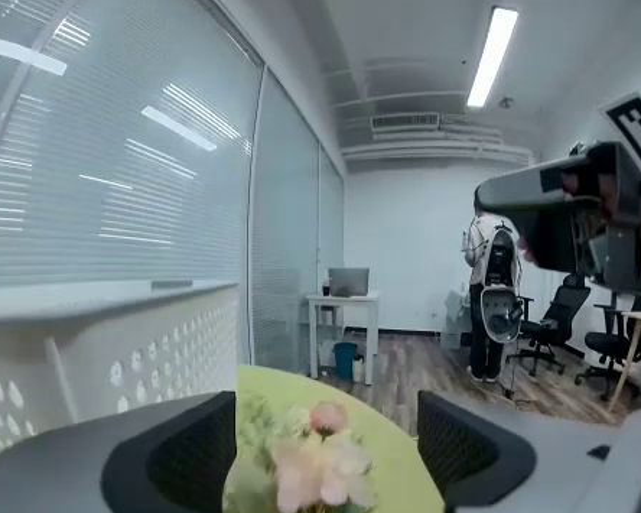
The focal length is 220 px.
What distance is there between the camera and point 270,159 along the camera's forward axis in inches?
55.25

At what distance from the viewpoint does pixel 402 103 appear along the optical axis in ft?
8.85

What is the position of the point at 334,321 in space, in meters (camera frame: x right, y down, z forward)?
(0.161, 0.772, 2.502)

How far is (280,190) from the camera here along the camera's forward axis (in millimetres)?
1532

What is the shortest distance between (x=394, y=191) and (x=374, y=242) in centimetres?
83.2

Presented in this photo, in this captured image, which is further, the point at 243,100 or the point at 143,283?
the point at 243,100

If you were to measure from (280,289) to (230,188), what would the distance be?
75.0cm

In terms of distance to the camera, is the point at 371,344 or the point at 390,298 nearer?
the point at 371,344

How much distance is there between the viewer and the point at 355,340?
2779 millimetres

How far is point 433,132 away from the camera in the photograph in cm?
255.3

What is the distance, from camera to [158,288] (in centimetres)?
34.1

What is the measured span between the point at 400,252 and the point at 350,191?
1216 mm

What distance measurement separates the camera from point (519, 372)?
1.49 meters

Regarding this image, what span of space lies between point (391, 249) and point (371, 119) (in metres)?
1.79

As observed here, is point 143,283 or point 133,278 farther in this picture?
point 133,278

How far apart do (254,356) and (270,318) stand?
0.889ft

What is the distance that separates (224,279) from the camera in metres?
1.00

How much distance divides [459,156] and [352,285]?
2.79 metres

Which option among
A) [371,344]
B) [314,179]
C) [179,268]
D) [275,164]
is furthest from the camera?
[314,179]

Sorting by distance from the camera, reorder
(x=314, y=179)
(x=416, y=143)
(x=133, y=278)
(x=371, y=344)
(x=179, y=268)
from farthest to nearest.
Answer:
1. (x=416, y=143)
2. (x=314, y=179)
3. (x=371, y=344)
4. (x=179, y=268)
5. (x=133, y=278)

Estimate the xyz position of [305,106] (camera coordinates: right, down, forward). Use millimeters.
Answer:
(-148, -1396, 1870)

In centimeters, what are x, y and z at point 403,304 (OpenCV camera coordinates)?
(122.8, 68.4, 301.7)

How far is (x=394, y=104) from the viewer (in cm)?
273.4
